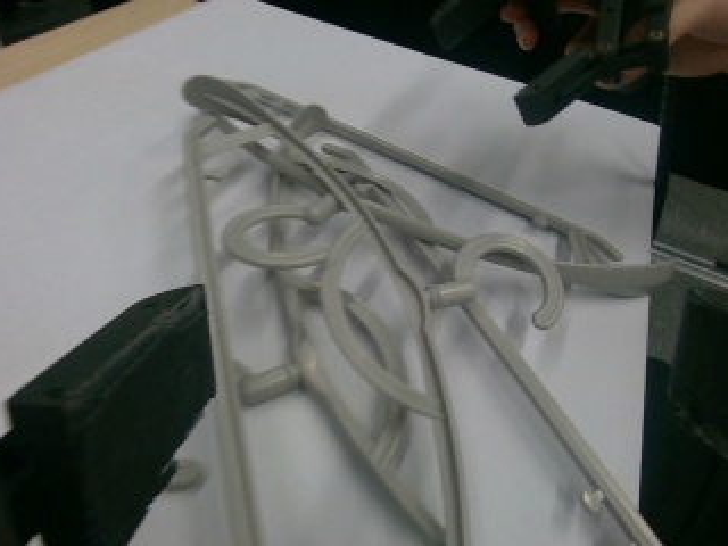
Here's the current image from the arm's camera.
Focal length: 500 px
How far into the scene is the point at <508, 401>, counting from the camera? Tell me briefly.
About 0.253 meters.
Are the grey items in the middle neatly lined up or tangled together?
Tangled together
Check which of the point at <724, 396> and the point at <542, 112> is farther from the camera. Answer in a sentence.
The point at <542, 112> is the farther one.
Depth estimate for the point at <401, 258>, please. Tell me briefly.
0.317 meters or so.
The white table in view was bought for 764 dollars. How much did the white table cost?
764 dollars
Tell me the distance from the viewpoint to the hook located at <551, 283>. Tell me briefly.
Looks like 0.271 meters.
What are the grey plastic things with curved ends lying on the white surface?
Clothes hangers
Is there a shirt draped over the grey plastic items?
No
